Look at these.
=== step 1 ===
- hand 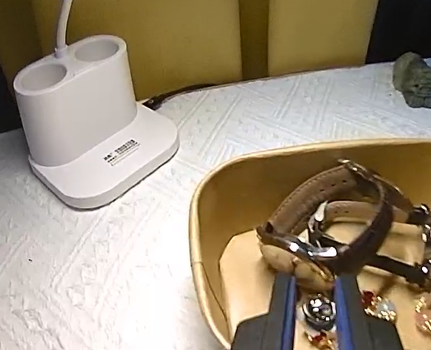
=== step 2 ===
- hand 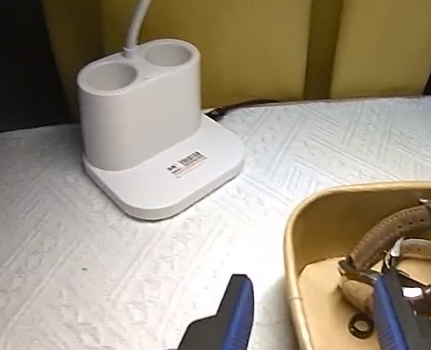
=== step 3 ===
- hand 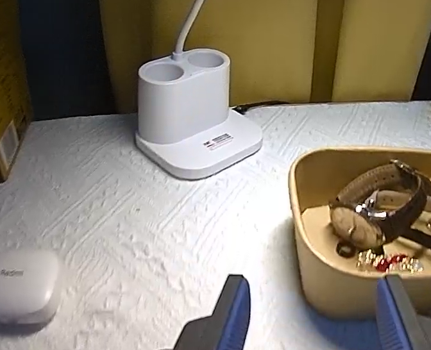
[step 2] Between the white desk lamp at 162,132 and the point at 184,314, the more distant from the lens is the white desk lamp at 162,132.
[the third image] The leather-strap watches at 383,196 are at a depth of twenty-six centimetres.
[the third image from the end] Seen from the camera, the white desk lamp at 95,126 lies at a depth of twenty-eight centimetres.
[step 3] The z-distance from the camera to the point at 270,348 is twenty-one centimetres.
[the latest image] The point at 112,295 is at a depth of twenty-four centimetres.
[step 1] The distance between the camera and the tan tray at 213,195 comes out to nineteen centimetres.
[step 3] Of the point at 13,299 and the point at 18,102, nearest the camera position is the point at 13,299.
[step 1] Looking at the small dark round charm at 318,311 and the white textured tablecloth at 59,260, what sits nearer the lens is the small dark round charm.
